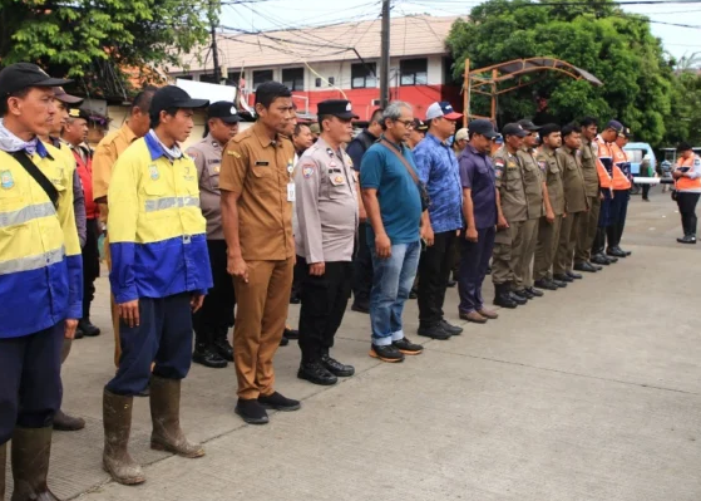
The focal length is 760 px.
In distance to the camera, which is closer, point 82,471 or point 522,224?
point 82,471

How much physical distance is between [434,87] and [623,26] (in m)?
8.52

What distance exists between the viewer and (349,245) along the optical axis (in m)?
5.44

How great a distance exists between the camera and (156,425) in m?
4.23

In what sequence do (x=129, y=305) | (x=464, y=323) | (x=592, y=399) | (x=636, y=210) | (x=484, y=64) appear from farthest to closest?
(x=484, y=64) > (x=636, y=210) > (x=464, y=323) > (x=592, y=399) > (x=129, y=305)

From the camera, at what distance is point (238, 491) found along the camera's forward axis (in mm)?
3748

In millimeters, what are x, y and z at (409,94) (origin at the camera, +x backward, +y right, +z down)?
(-36577, 2823, -7450)

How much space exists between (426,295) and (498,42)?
25955 mm

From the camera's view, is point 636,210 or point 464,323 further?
point 636,210

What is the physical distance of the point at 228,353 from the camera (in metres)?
6.19

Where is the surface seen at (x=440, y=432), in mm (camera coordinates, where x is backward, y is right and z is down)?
(-4592, 543, 1095)

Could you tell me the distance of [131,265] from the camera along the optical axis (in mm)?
3754

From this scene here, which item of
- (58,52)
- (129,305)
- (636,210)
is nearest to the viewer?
(129,305)

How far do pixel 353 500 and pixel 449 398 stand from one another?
1.70 metres

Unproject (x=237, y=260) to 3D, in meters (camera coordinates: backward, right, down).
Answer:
(-4.63, -0.69, 0.06)

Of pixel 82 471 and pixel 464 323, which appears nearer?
pixel 82 471

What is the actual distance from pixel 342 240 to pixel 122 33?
12950 millimetres

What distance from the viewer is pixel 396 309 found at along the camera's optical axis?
633 cm

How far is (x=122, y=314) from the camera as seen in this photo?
3696 millimetres

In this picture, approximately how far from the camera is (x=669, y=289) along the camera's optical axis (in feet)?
31.1

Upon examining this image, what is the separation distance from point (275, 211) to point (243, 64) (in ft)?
118

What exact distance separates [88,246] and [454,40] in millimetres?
29272

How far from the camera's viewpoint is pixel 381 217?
6.17 m
